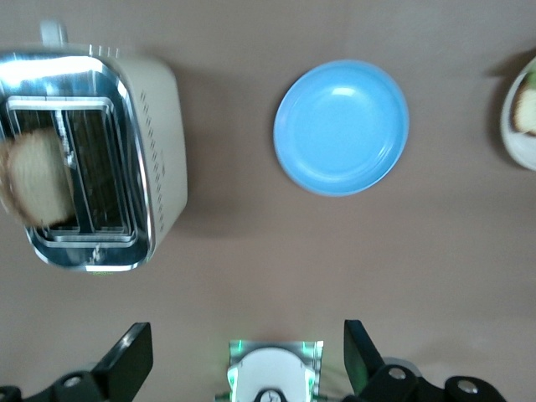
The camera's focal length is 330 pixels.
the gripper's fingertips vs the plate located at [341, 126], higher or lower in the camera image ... lower
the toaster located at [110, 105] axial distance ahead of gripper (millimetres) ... 170
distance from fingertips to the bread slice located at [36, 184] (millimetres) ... 299
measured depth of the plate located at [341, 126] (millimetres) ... 498
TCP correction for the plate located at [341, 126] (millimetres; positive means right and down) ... (+118, -153)
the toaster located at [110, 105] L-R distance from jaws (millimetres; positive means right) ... -149
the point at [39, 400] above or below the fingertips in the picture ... below
